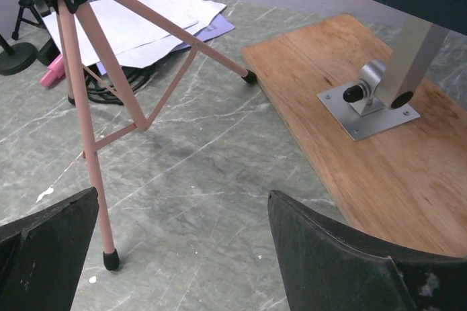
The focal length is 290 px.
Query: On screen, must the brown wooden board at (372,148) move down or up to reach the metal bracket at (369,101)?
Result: up
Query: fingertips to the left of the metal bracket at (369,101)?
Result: yes
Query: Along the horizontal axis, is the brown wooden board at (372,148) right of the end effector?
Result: yes
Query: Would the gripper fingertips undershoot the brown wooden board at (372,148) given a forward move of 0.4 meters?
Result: no
